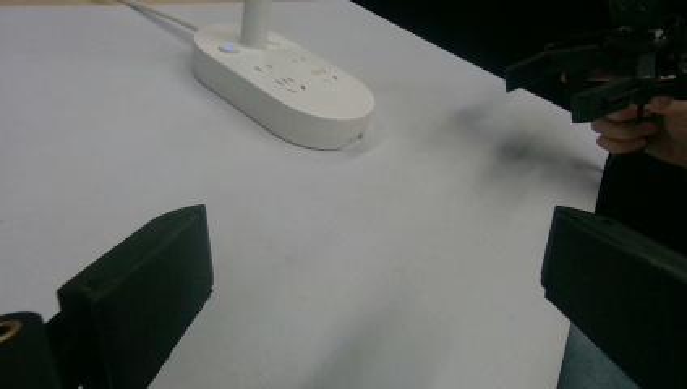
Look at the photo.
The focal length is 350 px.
Q: From the surface at (x=170, y=96), how far is the surface at (x=332, y=94) in inches?
A: About 5.1in apart.
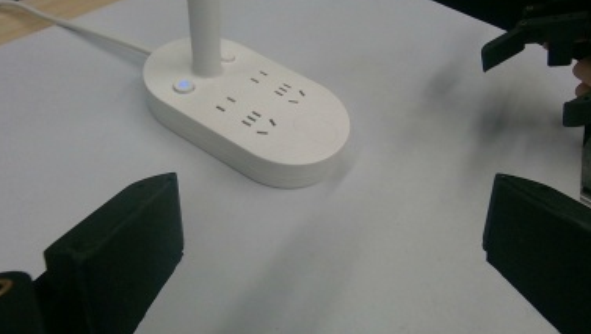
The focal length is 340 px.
Q: From the surface at (x=527, y=160), how far is the surface at (x=580, y=47) in inches?
A: About 4.2in apart.
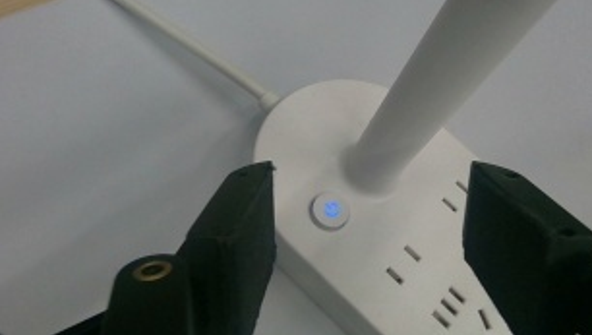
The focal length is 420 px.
Q: From the surface at (x=219, y=171), how far is the surface at (x=372, y=196) in inches?
A: About 2.9in apart.
